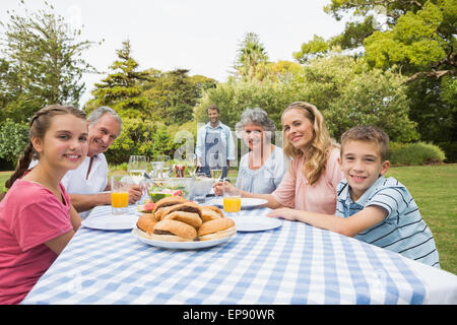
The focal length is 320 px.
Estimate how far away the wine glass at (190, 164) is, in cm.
321.3
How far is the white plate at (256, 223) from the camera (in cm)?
178.2
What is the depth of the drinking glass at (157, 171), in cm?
309.0
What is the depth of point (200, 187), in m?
2.50
